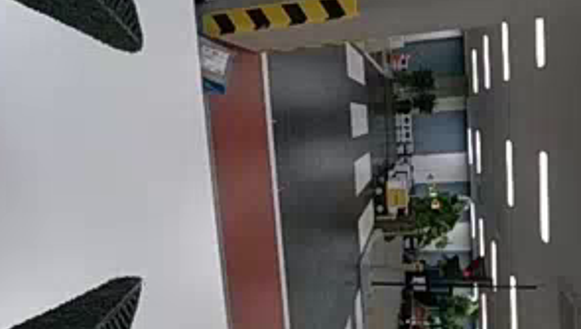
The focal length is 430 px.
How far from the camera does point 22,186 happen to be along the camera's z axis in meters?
0.313

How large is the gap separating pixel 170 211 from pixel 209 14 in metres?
1.931

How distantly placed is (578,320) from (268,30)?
4781 millimetres

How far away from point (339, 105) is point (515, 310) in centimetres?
511.3

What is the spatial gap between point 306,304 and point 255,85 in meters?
2.113

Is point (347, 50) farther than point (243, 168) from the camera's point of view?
Yes

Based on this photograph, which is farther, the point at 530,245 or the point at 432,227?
the point at 432,227

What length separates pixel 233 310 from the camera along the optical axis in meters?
2.698

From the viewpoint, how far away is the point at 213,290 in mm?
548

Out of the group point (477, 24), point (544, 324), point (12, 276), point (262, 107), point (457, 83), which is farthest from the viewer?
point (457, 83)

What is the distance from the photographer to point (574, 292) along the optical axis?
4.739 metres

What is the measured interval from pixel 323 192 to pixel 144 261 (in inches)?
174.55

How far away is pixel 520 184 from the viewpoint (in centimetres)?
718.4

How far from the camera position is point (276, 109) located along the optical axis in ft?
11.310

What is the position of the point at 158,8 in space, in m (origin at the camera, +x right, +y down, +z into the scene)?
(-0.141, -0.167, 0.464)

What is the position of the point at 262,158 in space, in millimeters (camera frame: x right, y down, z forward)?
(-196, -43, 3136)

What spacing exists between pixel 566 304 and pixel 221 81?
505.1cm

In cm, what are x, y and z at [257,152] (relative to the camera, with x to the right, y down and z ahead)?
(-23.1, -8.3, 303.3)

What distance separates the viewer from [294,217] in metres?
3.751

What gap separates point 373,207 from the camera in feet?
28.015

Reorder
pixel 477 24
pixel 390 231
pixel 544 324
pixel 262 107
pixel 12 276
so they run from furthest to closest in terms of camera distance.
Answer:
pixel 390 231 → pixel 544 324 → pixel 262 107 → pixel 477 24 → pixel 12 276

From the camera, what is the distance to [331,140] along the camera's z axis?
5.335 m

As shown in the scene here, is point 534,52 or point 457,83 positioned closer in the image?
point 534,52
